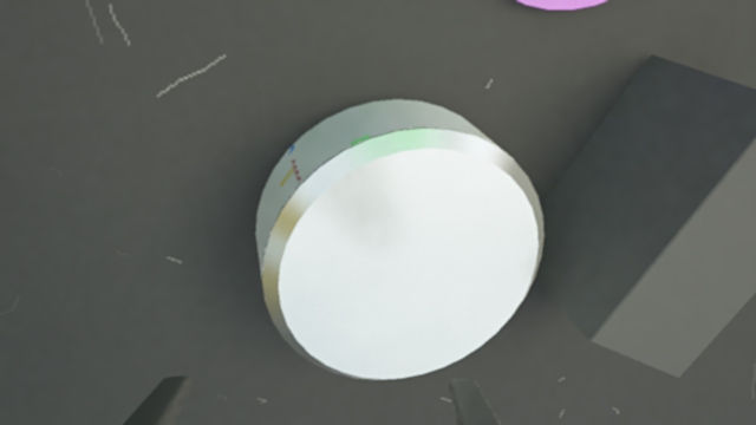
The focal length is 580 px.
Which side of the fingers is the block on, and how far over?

9.4 cm right.

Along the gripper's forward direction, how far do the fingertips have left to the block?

3.6 cm.

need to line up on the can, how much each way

1.9 cm right, then 2.6 cm up.

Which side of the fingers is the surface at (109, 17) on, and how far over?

5.5 cm left.

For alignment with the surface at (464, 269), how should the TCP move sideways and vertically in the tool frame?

3.9 cm right, then 1.4 cm up.

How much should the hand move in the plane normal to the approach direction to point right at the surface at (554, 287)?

7.2 cm right, then 0.1 cm up.

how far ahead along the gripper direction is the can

3.0 cm.

